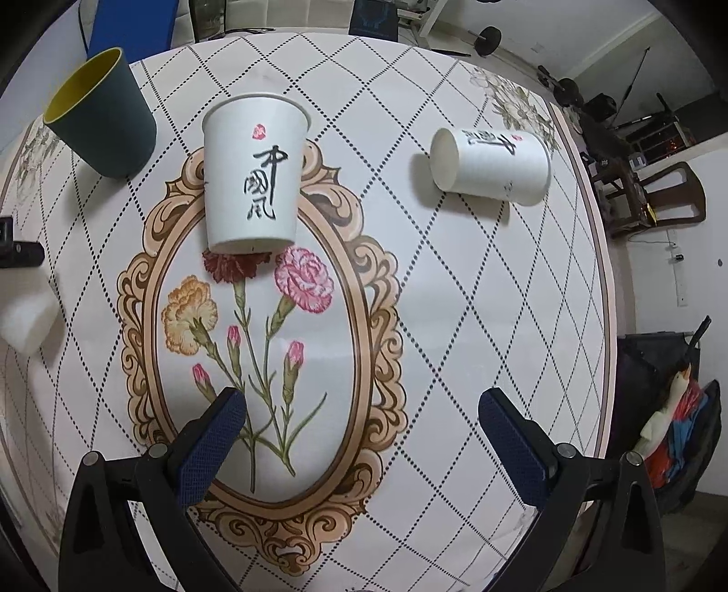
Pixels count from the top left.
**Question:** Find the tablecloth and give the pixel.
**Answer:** (x=455, y=318)

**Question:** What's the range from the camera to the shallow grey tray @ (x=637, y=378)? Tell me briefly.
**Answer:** I don't see a shallow grey tray.

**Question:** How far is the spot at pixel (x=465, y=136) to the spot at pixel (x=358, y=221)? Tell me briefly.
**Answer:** 10.4 cm

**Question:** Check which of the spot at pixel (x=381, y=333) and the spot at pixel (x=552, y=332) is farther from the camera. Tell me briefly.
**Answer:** The spot at pixel (x=552, y=332) sits farther back.

